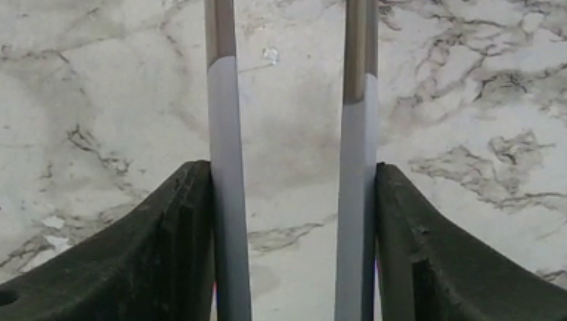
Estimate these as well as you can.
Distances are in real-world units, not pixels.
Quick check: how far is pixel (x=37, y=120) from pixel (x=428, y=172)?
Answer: 17.6 cm
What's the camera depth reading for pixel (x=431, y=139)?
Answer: 30.0 cm
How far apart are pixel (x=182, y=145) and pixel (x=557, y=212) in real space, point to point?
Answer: 19.8 cm
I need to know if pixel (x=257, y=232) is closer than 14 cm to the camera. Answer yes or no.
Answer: No
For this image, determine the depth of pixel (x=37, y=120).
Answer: 26.3 cm
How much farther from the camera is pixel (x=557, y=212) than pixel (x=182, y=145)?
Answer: 5.5 cm
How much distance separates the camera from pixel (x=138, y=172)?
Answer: 28.0 cm
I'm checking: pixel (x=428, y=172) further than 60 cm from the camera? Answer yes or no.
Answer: No
